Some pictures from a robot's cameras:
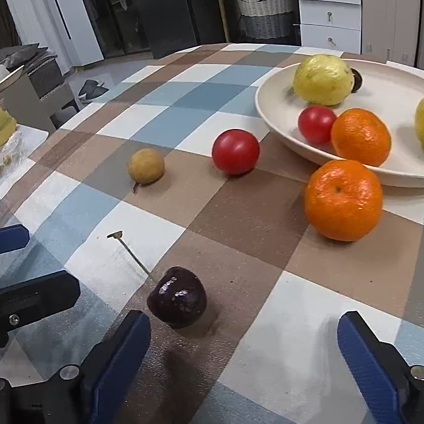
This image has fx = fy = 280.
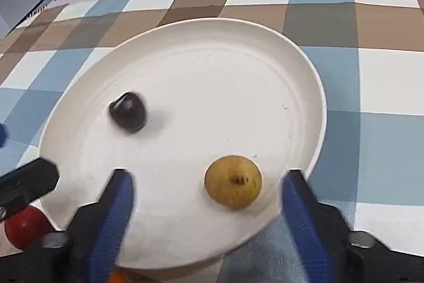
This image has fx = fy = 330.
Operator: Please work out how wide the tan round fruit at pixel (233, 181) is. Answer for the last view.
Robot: Best guess: 30 millimeters.
